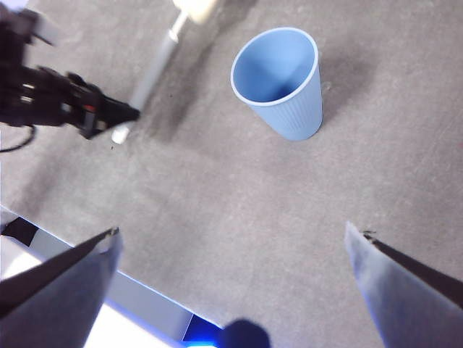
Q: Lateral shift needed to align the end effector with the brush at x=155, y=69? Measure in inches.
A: Compared with the fingertips, the brush at x=155, y=69 sits off to the side by 5.0 in to the left.
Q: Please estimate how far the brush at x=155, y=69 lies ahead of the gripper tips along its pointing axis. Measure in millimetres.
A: Looking down the gripper's axis, the fingertips are behind the brush at x=155, y=69 by 428 mm.
